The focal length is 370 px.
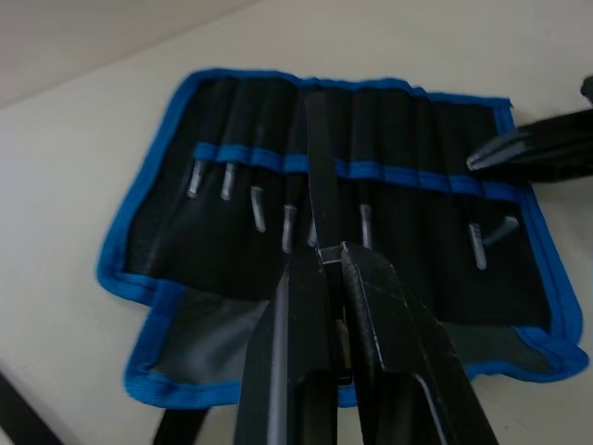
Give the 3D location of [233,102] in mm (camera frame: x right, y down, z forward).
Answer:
(-38, -71, 218)

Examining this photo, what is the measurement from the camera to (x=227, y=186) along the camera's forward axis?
0.608 feet

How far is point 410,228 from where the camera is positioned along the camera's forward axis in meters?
0.181

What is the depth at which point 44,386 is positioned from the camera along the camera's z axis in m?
0.139

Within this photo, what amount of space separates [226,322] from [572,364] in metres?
0.146

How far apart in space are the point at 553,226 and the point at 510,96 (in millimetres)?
104

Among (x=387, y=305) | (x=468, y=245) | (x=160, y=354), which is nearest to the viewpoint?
(x=387, y=305)

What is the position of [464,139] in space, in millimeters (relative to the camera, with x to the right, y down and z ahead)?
(100, -49, 218)

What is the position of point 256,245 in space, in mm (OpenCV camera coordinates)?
(-19, 11, 172)

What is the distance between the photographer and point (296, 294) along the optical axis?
71mm

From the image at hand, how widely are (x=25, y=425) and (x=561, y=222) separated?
0.262 metres

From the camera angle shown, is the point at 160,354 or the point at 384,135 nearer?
the point at 160,354

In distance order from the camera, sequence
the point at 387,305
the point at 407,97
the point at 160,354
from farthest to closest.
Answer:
the point at 407,97 → the point at 160,354 → the point at 387,305

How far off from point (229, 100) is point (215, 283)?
11.6 centimetres

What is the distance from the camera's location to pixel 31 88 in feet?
0.735

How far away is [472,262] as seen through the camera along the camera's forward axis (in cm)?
17.5

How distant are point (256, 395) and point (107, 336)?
0.118 m

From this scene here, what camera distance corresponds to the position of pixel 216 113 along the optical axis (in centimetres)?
21.3

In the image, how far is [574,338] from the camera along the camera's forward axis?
0.157m

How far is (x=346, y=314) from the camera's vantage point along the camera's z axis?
0.265 ft

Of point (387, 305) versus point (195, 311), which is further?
point (195, 311)

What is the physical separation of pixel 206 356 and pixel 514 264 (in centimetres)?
14.9

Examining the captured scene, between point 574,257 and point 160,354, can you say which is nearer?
point 160,354
